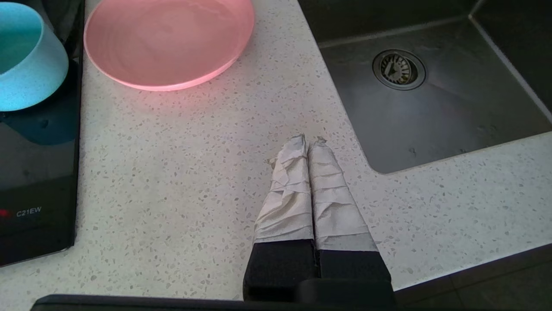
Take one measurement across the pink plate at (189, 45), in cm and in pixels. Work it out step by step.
Physical size ≈ 18.8 cm
Edge pixels: (85, 45), (246, 45)
Size in the image = 246 - 85 = 161 px
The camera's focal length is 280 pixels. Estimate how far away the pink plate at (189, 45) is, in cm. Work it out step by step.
Depth = focal length * physical size / size in the image = 280 * 18.8 / 161 = 32.7 cm
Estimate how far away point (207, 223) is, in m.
0.259
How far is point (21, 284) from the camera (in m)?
0.238
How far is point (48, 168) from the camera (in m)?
0.282
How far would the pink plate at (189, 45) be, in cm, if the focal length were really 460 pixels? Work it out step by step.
Depth = focal length * physical size / size in the image = 460 * 18.8 / 161 = 53.7 cm
